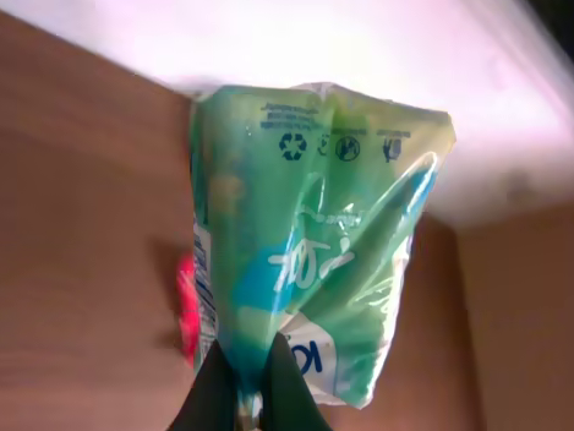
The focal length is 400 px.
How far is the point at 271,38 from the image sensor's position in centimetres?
52.2

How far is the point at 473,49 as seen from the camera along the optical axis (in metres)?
0.55

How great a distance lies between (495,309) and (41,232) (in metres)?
1.05

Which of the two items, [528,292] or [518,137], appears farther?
[528,292]

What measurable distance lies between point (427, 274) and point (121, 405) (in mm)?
788

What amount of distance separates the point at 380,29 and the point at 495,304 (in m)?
0.83

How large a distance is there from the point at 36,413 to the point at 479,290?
1054 millimetres

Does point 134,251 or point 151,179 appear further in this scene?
point 151,179

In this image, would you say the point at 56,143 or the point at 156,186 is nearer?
the point at 56,143

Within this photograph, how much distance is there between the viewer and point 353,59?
22.07 inches

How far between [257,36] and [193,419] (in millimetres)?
528

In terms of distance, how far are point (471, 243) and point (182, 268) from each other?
900mm

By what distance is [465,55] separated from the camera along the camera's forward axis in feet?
1.84

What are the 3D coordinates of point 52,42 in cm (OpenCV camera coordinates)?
(-30.7, -22.7, 49.2)

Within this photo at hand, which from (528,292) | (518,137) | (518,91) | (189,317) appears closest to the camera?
(189,317)

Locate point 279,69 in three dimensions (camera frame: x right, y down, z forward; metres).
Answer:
(-0.012, -0.212, 0.576)

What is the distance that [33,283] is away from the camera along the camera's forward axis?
408 millimetres

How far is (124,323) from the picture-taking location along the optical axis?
1.528 ft

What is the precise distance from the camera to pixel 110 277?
0.47 meters

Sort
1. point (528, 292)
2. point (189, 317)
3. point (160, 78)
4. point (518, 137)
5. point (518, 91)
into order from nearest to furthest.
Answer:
point (189, 317) < point (160, 78) < point (518, 91) < point (518, 137) < point (528, 292)

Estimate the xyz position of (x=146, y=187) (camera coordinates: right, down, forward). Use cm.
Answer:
(-19.5, -3.8, 53.5)

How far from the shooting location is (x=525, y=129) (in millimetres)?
726

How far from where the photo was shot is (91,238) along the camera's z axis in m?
0.46
